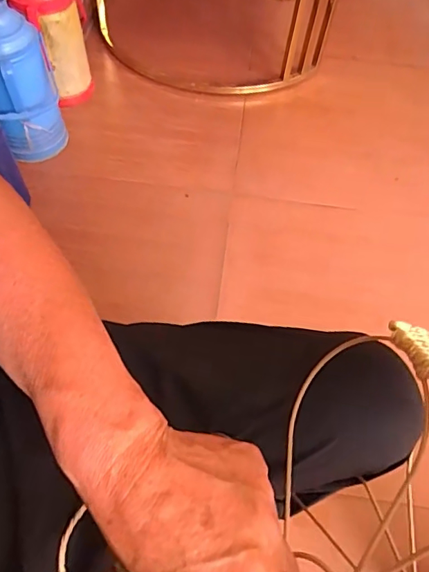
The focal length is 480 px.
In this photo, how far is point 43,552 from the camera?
0.362 m

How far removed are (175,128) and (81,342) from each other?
960mm

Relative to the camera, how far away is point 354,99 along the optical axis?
4.020 ft

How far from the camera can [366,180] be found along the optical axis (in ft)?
3.656

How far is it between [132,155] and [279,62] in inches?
20.67

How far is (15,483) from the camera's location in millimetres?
368

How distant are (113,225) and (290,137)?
0.486 m

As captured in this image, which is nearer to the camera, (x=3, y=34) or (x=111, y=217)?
(x=3, y=34)

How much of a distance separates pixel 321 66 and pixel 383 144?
12.96 inches

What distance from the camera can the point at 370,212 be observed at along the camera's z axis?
109.1cm

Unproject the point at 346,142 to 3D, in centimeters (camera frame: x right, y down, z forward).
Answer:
(32.4, -35.6, 114.8)

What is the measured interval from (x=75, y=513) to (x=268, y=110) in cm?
107.4

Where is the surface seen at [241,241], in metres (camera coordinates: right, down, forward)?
(0.058, -0.101, 1.035)

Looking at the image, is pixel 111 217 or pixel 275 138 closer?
pixel 111 217

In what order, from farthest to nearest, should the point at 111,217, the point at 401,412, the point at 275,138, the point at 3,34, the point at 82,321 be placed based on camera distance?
the point at 275,138
the point at 111,217
the point at 3,34
the point at 401,412
the point at 82,321

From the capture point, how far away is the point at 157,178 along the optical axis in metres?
1.101

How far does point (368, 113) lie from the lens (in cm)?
118.8

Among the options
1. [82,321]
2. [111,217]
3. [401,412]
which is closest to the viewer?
[82,321]

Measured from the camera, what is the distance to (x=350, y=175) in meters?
1.118

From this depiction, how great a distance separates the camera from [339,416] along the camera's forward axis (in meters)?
0.391

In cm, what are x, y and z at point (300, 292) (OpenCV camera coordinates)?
(18.2, 0.9, 102.5)

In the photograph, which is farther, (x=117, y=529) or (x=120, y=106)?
(x=120, y=106)

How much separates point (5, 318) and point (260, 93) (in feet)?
3.652
